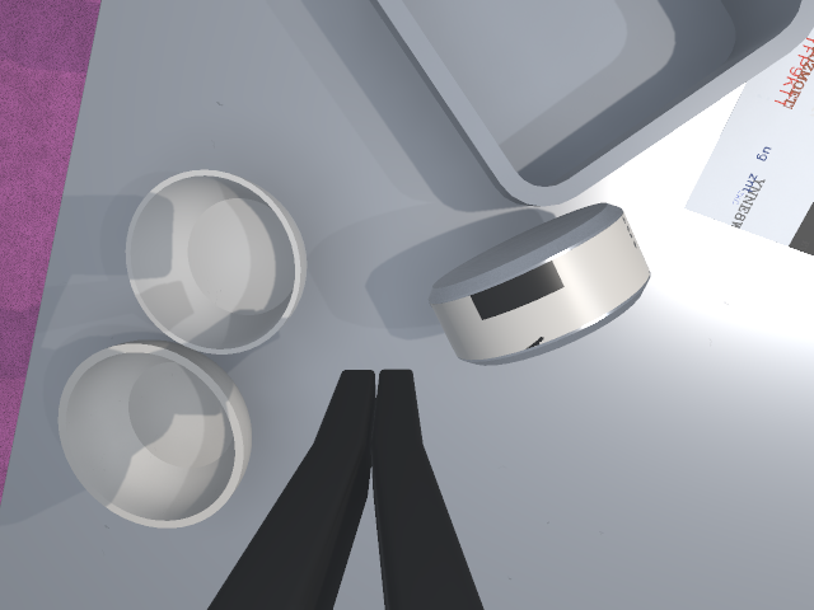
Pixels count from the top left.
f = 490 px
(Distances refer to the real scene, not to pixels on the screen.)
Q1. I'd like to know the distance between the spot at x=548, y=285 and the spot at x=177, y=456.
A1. 24.3 centimetres.

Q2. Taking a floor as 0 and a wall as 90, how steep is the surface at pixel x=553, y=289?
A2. 5 deg.

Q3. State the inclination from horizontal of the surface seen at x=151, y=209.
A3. 82 deg.

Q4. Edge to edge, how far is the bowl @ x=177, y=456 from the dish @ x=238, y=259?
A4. 0.6 centimetres.

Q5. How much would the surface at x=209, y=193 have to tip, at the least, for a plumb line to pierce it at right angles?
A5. 67 deg.

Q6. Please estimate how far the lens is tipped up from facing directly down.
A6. 14 deg.

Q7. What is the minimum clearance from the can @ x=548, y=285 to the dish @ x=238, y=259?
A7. 6.1 centimetres.

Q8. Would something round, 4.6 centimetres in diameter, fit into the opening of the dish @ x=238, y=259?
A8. Yes.

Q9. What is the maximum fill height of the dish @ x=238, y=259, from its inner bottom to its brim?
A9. 3.2 centimetres.

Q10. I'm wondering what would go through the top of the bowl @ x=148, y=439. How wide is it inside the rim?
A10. 9.5 centimetres.

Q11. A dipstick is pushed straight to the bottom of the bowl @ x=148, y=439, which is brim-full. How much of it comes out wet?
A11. 2.9 centimetres.

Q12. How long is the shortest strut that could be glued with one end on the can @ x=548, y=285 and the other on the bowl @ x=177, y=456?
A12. 11.5 centimetres.

